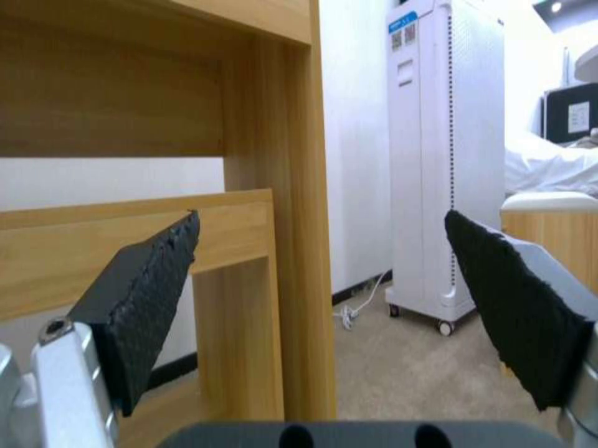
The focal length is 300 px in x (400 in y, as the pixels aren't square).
Work out how far point (94,272) is from the camera's viewpoint. [mm]
=> 390 mm
The white air purifier at (446,155) — depth (mm)?
=> 1132 mm
I'm wondering how far the white air purifier at (446,155) is from the desk leg at (293,249). [mm]
=> 784 mm
camera to the desk leg at (293,249) distance pls
[mm]
=> 637 mm
What is the true 3D distance from point (94,272) to point (311,279) (mm)?
=> 371 mm
Out of point (352,232) and point (444,342), which one is the farther away?
=> point (352,232)
From this vantage point, how far off is point (548,163) (mm)?
=> 1723 mm
